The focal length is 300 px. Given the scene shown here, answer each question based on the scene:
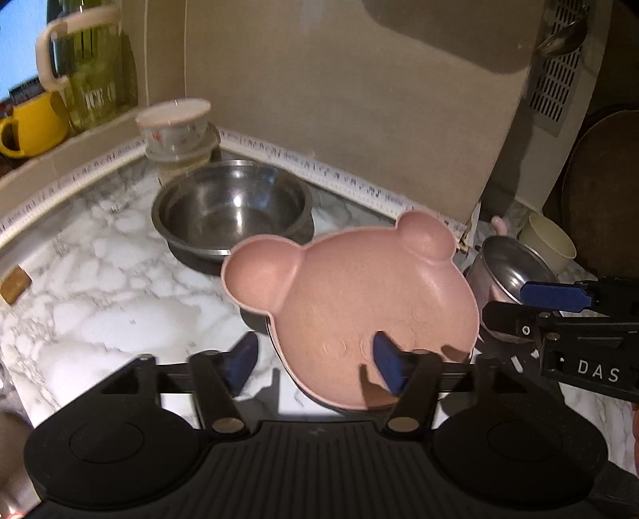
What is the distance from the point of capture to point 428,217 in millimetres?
321

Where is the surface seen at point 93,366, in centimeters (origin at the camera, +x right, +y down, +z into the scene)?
(-21.1, 9.7, 21.3)

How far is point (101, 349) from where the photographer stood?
8.93 inches

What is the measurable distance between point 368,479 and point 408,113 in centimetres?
32.3

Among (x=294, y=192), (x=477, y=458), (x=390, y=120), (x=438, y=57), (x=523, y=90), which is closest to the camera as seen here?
(x=477, y=458)

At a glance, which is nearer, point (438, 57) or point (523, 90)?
point (523, 90)

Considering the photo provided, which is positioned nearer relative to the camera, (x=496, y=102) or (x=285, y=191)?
(x=496, y=102)

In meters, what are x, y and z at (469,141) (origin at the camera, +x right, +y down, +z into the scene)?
(0.159, -0.128, 0.262)

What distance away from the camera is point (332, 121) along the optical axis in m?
0.334

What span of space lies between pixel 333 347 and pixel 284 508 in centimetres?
20.6

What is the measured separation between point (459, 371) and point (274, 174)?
354mm

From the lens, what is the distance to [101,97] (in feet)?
0.960

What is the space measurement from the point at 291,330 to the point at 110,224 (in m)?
0.320

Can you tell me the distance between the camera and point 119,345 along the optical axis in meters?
0.235

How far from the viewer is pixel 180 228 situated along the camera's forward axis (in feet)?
1.113

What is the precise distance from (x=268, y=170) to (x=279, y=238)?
17.0 cm

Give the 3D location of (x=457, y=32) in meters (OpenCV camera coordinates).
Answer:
(0.136, -0.223, 0.197)

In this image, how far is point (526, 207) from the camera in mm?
452

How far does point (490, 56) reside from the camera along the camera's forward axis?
195mm

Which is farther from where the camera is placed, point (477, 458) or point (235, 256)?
point (235, 256)

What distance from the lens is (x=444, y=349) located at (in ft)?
0.806

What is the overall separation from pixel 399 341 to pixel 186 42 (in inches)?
20.74

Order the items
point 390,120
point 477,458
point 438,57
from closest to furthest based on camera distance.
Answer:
point 477,458, point 438,57, point 390,120
